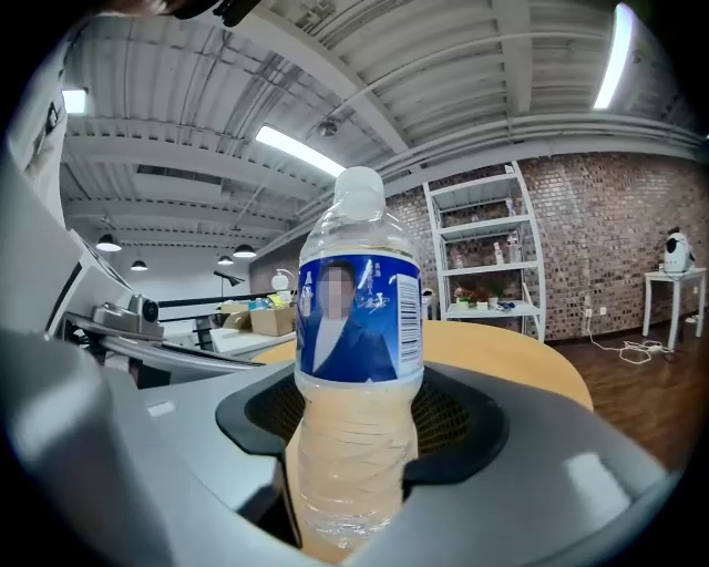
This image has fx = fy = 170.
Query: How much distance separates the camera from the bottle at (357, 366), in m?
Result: 0.053 meters
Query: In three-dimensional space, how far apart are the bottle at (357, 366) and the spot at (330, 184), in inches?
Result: 143.9 inches
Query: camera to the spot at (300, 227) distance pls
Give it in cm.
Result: 395.1 centimeters
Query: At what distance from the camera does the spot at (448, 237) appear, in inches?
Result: 72.9 inches
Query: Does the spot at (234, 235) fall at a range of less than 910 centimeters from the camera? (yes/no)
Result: Yes
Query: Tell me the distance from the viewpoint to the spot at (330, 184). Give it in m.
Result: 3.085 meters
